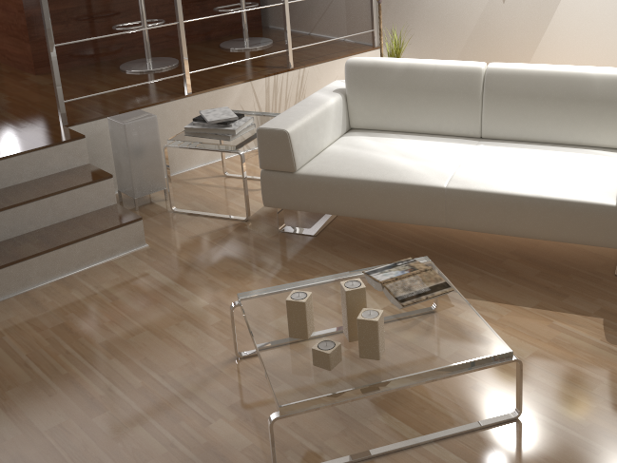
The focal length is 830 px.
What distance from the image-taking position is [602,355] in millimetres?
2938

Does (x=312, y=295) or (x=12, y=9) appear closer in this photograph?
(x=312, y=295)

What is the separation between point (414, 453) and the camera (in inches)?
102

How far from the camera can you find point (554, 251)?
3.67 metres

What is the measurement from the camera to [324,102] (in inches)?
159

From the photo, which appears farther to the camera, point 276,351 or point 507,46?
point 507,46

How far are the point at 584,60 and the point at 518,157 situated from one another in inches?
46.2

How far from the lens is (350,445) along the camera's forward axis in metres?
2.64

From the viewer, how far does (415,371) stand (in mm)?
2517

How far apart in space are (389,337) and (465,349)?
247 mm

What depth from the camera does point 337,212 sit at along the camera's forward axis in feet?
12.3

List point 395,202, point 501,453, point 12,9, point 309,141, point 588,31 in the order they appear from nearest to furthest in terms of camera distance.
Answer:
point 501,453 → point 395,202 → point 309,141 → point 588,31 → point 12,9

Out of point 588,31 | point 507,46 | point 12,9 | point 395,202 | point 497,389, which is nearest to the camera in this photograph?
point 497,389

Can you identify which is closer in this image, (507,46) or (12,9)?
(507,46)

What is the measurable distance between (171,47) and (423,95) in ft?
8.96

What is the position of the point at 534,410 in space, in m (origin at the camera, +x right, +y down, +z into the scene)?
(0.72, 0.57, 2.70)

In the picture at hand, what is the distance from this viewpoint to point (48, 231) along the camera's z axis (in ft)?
12.9

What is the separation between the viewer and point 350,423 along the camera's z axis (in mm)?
2732

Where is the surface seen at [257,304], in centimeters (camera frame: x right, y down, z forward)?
(-17, 25, 296)

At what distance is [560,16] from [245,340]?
2.60 m

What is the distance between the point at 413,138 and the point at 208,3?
2837 millimetres

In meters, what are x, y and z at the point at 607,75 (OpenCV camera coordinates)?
(1.35, -0.70, 3.62)

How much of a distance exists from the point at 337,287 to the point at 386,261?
0.74 meters
